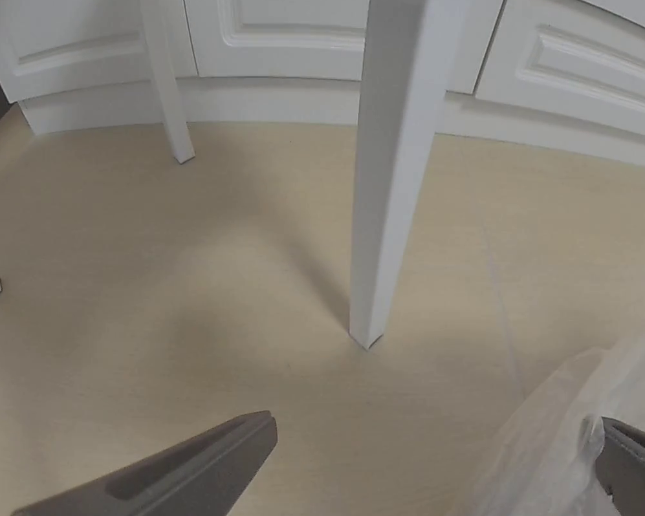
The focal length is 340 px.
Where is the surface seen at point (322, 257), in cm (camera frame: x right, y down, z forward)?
(0.0, -0.1, 38.2)

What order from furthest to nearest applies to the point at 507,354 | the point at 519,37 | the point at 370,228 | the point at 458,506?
the point at 519,37
the point at 507,354
the point at 458,506
the point at 370,228

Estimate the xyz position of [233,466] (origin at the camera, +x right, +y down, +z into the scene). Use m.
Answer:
(-0.026, 0.053, 0.080)

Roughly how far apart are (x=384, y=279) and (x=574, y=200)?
418 millimetres

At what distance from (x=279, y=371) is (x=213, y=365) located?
6.5cm

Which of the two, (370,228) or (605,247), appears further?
(605,247)

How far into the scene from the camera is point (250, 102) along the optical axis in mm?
501

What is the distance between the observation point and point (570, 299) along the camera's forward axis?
0.329 meters

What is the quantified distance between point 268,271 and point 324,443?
18.6 centimetres

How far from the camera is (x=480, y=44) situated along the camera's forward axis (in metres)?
0.366

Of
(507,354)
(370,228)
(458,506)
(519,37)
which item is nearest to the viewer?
(370,228)

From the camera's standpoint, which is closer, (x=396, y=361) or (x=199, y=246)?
(x=396, y=361)

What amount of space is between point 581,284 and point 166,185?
1.869ft

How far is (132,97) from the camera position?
1.655 feet

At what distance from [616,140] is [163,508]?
0.734m

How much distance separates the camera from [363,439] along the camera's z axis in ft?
0.894

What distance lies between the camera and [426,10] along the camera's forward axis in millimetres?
81

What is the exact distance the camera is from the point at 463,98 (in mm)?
447

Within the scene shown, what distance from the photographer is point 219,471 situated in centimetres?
7.5

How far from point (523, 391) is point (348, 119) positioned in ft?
1.490

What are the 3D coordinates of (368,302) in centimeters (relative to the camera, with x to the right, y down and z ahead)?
(3.2, 3.2, 23.9)

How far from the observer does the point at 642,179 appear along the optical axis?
0.454 m

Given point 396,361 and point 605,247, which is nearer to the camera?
point 396,361
